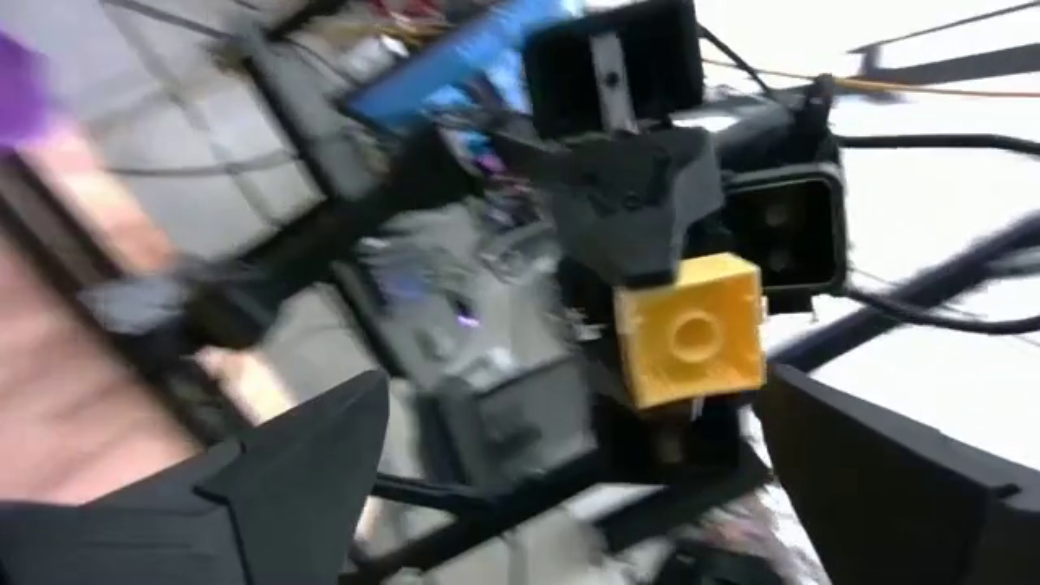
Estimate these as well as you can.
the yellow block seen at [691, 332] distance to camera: 12.5 centimetres
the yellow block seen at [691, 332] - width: 3.3 centimetres
